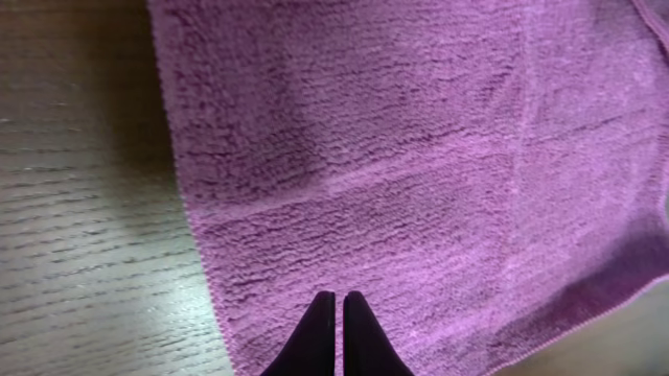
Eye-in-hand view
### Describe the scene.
A pinkish-purple cloth with visible crease lines lies spread over a surface with a wood-grain look. The dark tips of a gripper reach in from the bottom edge. The upper left is shadowed, while the lower left is brighter.

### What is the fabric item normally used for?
Drying or wiping things

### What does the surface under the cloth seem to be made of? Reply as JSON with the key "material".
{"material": "wood"}

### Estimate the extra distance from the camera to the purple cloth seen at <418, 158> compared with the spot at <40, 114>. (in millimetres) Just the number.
48

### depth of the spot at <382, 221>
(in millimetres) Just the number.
140

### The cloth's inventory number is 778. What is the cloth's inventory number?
The cloth's inventory number is 778.

